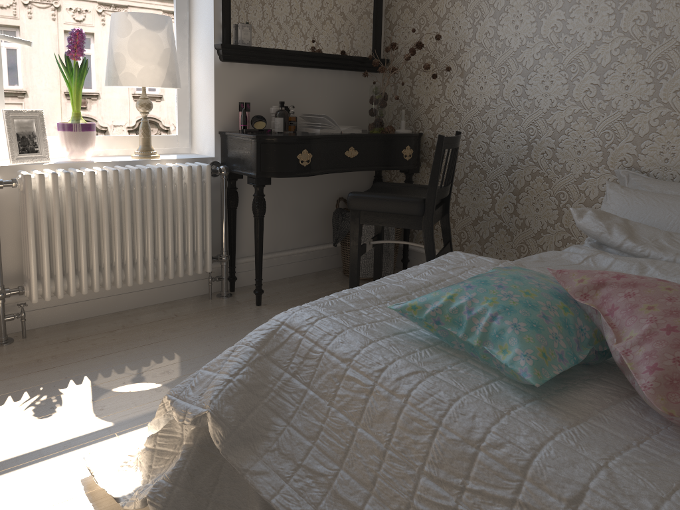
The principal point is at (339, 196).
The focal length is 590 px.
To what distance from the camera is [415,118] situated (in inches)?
133

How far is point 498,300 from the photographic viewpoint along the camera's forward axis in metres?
1.09

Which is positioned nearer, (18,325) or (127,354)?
(127,354)

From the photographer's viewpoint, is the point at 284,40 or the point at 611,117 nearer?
the point at 611,117

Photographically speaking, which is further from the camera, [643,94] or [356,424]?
[643,94]

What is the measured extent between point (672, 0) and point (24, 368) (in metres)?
2.81

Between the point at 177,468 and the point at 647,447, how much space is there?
2.92 feet

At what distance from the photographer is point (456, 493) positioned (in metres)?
0.89

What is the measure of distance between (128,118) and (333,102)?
1.12m

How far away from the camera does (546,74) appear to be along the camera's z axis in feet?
8.93

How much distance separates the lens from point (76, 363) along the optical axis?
2.17m

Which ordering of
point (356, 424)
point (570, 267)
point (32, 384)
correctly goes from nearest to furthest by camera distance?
point (356, 424) < point (570, 267) < point (32, 384)

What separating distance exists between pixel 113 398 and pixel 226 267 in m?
1.06

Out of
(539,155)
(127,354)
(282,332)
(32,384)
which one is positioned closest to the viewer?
(282,332)

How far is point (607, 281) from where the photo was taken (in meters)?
1.06

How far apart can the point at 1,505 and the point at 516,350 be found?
1282 mm

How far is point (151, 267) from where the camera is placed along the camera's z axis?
2.61 m

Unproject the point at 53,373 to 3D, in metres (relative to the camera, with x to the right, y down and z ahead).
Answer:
(-1.02, 0.63, 2.08)

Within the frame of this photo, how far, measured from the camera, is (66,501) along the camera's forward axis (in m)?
1.43

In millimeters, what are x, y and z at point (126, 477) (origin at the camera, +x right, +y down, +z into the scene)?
(-527, 695, 1445)

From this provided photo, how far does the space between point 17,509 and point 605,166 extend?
2.40m

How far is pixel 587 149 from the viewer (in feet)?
8.52

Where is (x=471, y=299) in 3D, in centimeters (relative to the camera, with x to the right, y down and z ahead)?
(25, 20, 112)
